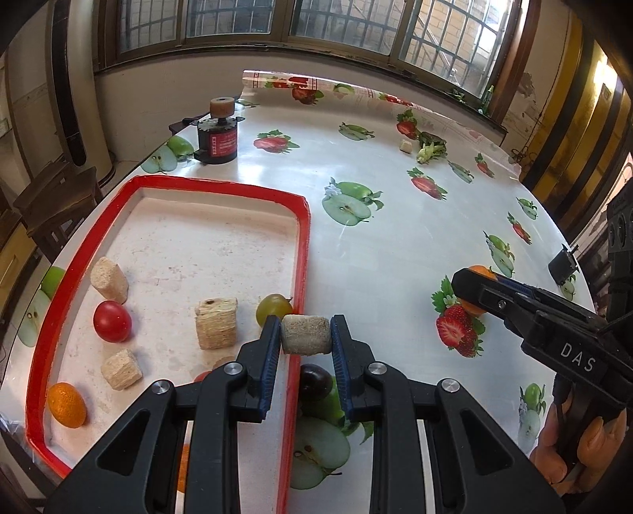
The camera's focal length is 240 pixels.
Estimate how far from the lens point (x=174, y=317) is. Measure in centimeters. 16.8
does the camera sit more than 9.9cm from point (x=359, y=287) Yes.
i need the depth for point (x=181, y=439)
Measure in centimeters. 5.9
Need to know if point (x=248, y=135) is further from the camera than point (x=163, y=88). No.
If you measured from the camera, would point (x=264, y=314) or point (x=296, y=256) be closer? point (x=264, y=314)
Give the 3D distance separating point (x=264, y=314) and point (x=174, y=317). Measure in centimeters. 7.4
